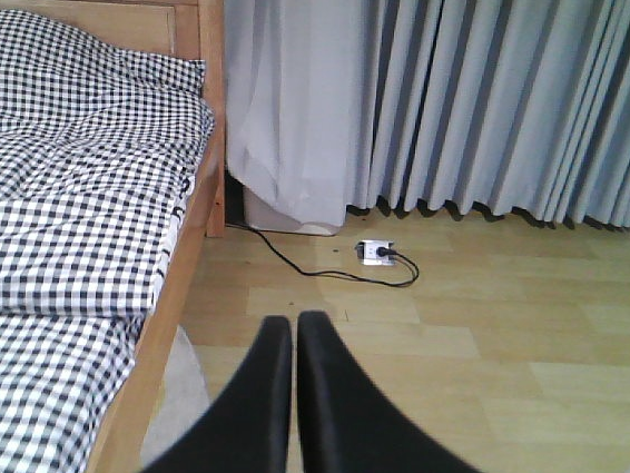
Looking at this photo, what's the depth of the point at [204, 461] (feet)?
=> The point at [204, 461] appears at a camera distance of 0.2ft.
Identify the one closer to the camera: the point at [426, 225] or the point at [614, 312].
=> Between the point at [426, 225] and the point at [614, 312], the one closer to the camera is the point at [614, 312].
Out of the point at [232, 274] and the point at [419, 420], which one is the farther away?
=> Out of the point at [232, 274] and the point at [419, 420], the one further from the camera is the point at [232, 274].
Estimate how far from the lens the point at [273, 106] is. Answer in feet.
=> Along the camera's viewing axis, the point at [273, 106] is 5.4ft out.
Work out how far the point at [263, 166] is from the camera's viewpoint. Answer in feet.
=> The distance from the camera to the point at [263, 166] comes out to 5.6ft.
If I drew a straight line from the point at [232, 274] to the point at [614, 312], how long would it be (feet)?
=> Straight-line distance, the point at [232, 274] to the point at [614, 312]: 3.8ft.
